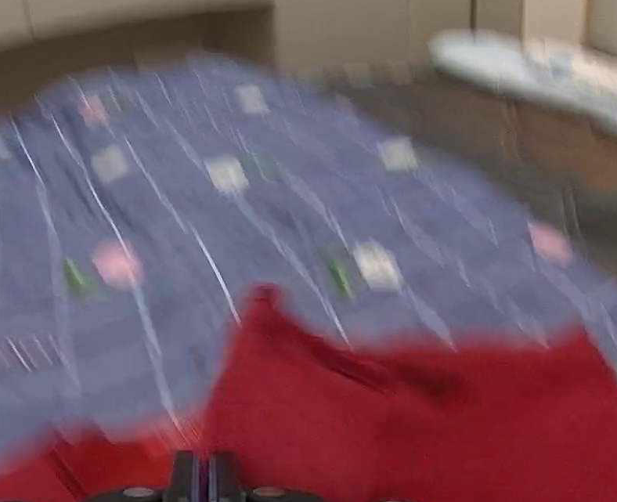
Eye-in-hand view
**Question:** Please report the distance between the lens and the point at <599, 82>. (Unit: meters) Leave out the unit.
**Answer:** 1.005

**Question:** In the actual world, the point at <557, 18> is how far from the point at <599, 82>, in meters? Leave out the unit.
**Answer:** 1.001

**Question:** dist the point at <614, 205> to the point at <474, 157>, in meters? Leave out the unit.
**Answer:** 0.215

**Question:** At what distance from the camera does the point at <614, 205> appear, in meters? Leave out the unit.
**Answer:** 0.692

